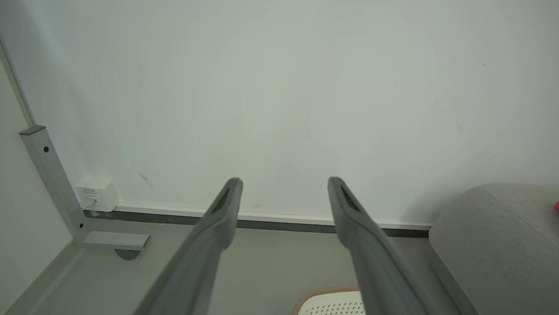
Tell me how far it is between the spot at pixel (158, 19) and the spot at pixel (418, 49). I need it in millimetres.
586
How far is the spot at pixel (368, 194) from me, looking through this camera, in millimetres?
693
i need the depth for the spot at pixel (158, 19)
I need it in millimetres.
445
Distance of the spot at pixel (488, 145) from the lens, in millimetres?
612
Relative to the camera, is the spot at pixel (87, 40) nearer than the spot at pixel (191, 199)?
yes
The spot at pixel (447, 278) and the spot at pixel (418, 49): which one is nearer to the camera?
spot at pixel (418, 49)
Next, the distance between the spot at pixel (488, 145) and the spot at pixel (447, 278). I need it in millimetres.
406
